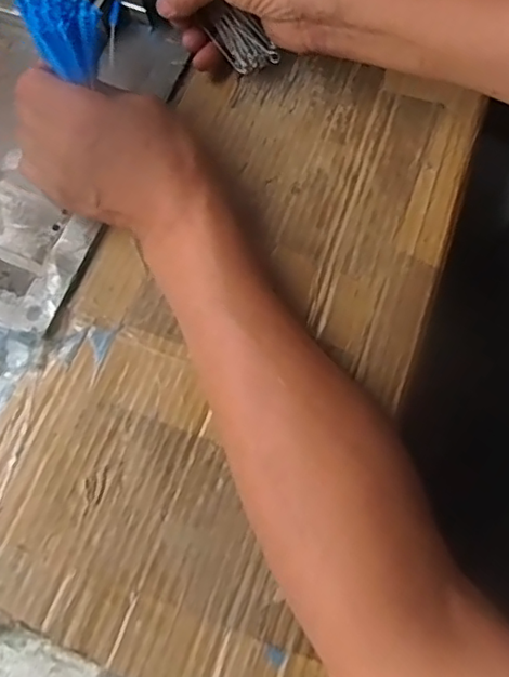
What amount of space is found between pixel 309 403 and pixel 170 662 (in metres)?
0.147

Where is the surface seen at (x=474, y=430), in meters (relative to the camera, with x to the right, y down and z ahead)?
(0.163, 0.063, 0.491)

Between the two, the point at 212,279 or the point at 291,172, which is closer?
the point at 212,279

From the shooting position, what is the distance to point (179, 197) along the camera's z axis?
36.2 cm

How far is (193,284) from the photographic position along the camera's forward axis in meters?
0.364

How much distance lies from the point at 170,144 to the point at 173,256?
0.215ft

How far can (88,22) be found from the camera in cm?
33.1

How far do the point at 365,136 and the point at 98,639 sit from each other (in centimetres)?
32.8

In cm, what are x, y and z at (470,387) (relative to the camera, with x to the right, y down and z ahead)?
(16.4, 3.3, 49.6)

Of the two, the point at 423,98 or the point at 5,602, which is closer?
the point at 5,602

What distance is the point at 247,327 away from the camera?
1.138 feet

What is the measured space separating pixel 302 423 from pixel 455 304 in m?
0.230

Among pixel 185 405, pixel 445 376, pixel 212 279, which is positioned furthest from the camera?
pixel 445 376

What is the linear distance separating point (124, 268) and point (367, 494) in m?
0.204

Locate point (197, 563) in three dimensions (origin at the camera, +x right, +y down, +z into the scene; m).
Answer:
(-0.028, 0.112, 0.381)

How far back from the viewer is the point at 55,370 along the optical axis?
40.6 centimetres

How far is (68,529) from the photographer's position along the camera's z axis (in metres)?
0.389

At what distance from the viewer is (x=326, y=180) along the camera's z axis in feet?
1.373

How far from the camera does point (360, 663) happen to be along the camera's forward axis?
300 millimetres

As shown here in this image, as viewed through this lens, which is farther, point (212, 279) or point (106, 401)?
point (106, 401)

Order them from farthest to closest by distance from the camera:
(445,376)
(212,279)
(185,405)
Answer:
(445,376) → (185,405) → (212,279)

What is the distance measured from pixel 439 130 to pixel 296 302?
0.527ft

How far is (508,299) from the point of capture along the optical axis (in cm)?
49.1
